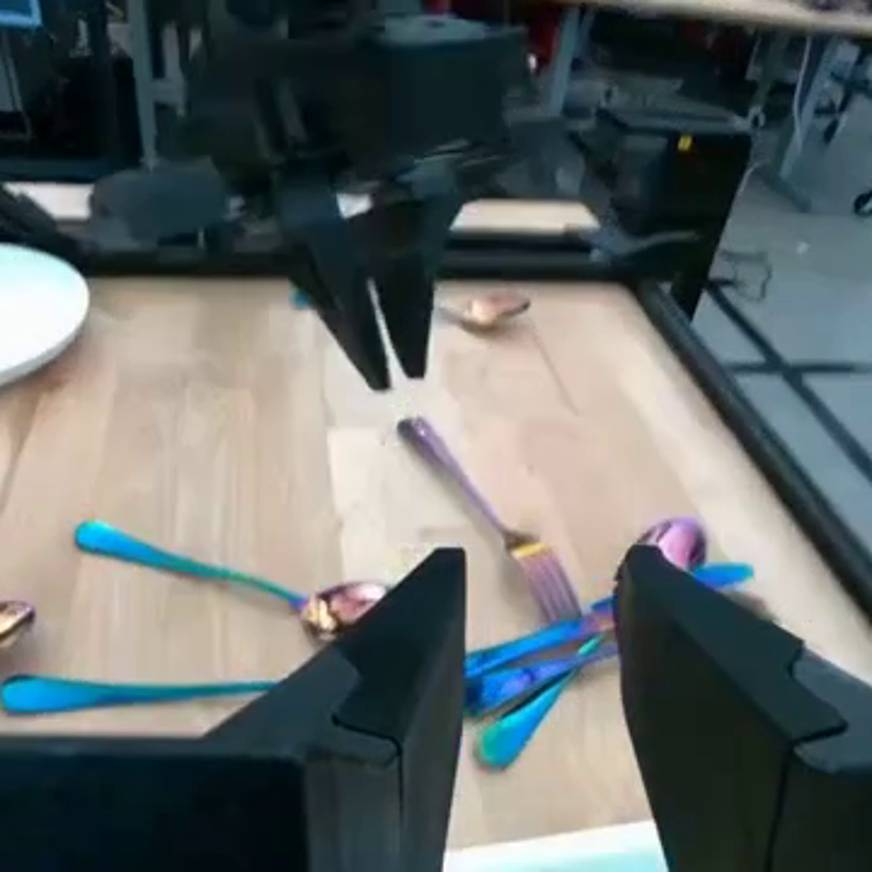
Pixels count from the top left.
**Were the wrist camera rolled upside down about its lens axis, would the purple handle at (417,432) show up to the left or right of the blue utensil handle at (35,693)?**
left

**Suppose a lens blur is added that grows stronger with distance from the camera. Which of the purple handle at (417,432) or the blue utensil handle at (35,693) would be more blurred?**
the purple handle

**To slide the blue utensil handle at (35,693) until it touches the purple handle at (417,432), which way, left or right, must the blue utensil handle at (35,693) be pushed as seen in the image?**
right

